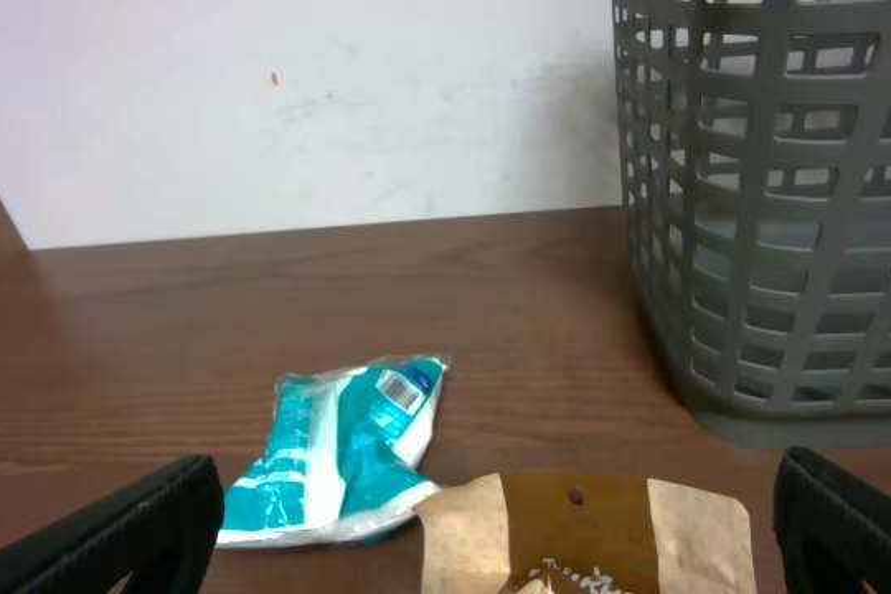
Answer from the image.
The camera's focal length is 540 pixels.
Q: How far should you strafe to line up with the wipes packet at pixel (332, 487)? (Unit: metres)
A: 0.068 m left
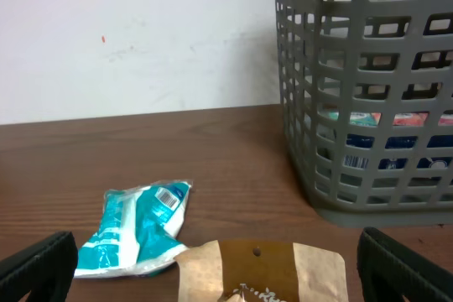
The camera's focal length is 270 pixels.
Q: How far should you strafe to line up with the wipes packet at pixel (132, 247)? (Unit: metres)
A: 0.068 m left
